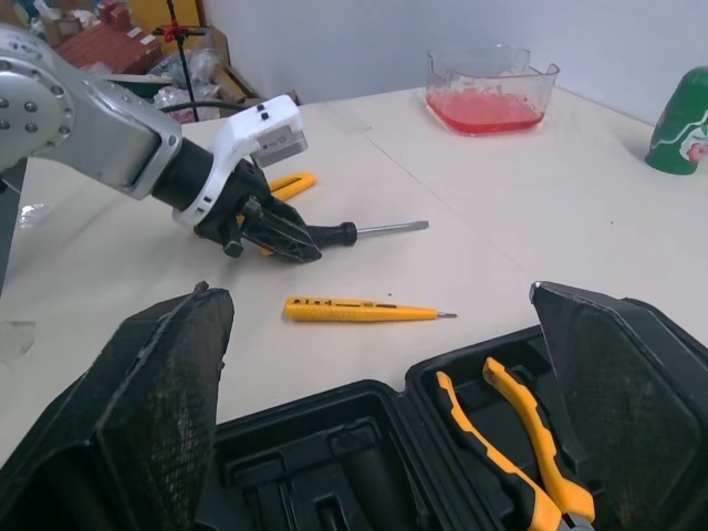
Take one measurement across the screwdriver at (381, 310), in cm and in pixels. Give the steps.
Physical size ≈ 11.8 cm
Endpoints: (284, 308), (444, 312)
Apparent size = √((444 − 284)² + (312 − 308)²) = 160 px
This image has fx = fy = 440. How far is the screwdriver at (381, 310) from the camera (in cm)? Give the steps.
Depth = focal length × physical size ÷ apparent size = 440 × 11.8 ÷ 160 = 32.5 cm
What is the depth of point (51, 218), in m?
0.423
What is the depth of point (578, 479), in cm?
20.7
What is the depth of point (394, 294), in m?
0.341
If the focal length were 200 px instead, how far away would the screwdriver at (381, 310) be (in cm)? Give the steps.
Depth = focal length × physical size ÷ apparent size = 200 × 11.8 ÷ 160 = 14.8 cm
